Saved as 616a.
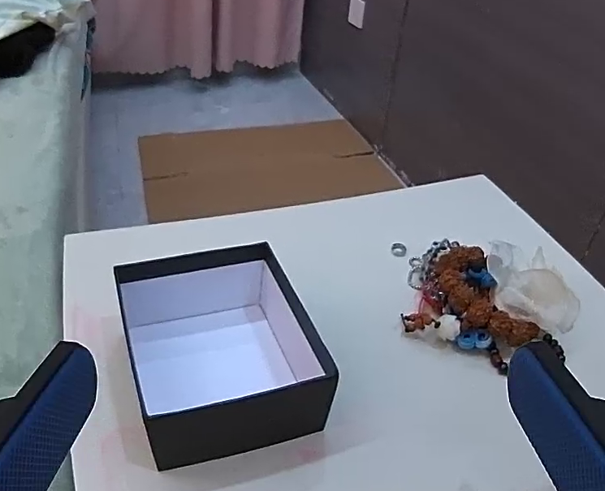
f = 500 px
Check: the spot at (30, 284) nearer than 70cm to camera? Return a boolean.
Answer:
True
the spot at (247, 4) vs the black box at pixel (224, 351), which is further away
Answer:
The spot at (247, 4)
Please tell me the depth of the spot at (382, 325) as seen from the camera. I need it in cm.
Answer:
36.8cm
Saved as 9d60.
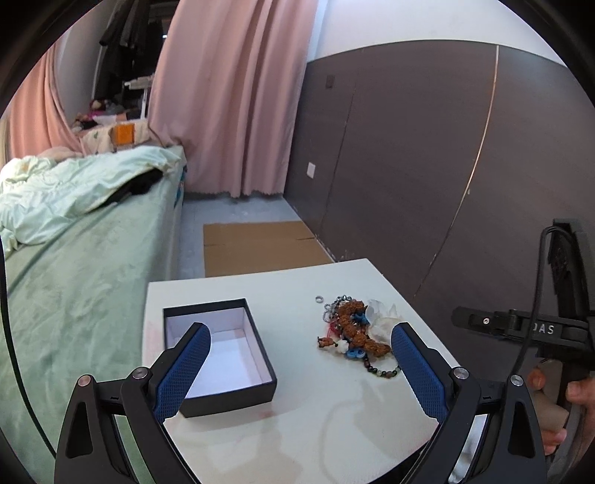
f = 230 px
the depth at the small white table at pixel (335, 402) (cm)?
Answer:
23.6cm
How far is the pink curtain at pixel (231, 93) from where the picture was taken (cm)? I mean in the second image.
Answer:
120.2cm
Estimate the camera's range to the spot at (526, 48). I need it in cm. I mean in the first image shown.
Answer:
85.3cm
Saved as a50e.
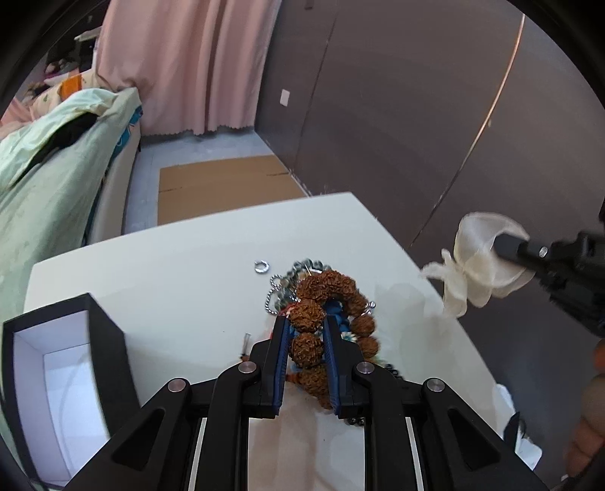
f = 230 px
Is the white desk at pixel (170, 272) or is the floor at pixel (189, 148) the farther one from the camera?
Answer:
The floor
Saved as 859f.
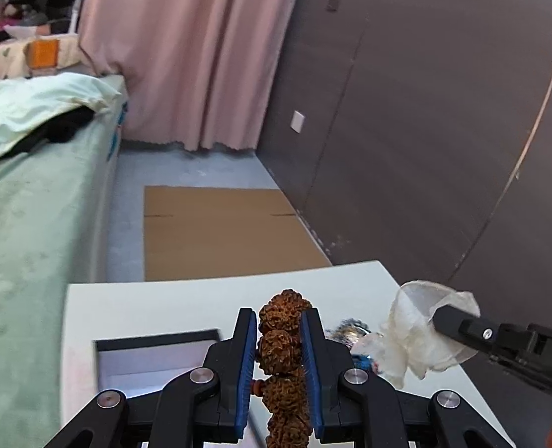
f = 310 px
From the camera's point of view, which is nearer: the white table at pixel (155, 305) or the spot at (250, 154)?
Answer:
The white table at pixel (155, 305)
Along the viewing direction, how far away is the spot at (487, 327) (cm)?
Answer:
13.5cm
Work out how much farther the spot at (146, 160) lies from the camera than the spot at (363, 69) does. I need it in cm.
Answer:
54.4cm
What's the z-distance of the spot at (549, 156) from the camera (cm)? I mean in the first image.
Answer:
86.0cm
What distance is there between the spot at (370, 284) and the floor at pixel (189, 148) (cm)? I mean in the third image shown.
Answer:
145.3cm
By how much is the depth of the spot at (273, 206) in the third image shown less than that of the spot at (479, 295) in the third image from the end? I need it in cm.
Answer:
26.4cm
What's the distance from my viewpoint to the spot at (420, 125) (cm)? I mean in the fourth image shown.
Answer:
78.8cm
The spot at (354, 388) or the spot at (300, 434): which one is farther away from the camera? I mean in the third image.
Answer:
The spot at (300, 434)
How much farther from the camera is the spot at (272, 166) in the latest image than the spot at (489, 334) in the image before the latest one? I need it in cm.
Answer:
123.2cm
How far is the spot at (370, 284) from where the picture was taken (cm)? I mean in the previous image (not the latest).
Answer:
22.2cm
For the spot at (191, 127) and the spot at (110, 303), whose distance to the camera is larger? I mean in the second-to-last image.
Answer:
The spot at (191, 127)
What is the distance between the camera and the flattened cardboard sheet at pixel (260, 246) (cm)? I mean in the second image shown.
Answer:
128.4cm
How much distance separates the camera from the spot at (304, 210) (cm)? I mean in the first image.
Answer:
47.1cm
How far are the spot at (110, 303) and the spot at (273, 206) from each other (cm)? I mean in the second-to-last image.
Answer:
20.3cm
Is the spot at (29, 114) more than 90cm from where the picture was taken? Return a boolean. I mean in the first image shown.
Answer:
False
